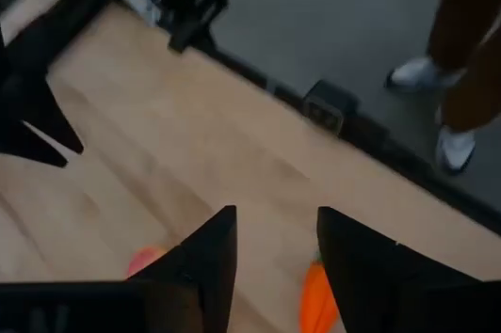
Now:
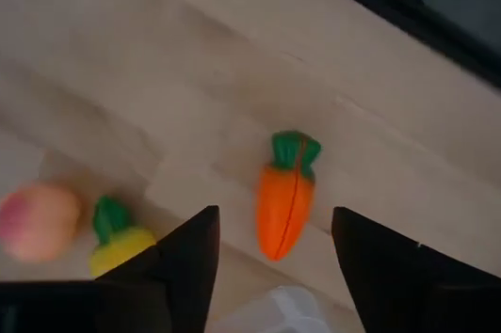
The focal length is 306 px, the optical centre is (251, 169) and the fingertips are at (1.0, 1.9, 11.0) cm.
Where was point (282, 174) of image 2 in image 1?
[319, 275]
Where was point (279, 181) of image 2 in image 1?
[316, 280]
